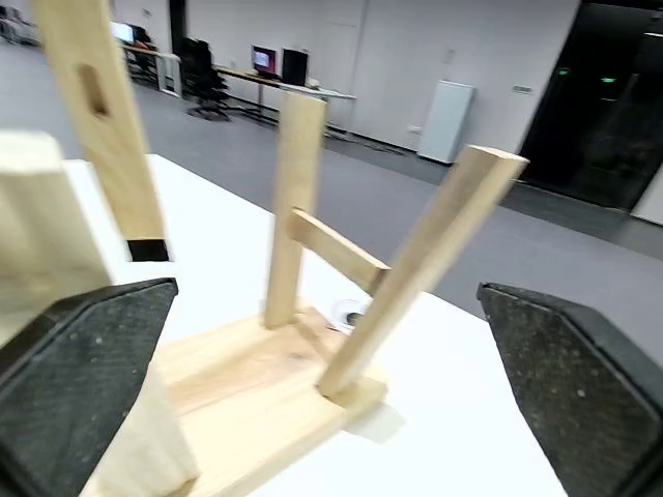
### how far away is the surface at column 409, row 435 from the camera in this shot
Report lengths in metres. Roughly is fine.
0.27m

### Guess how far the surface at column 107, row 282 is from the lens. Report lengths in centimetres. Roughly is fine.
9cm

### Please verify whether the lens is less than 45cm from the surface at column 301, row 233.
Yes

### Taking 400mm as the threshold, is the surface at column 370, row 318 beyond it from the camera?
No

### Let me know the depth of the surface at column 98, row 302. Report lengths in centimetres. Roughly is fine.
7cm

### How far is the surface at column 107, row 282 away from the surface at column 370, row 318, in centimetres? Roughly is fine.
16cm

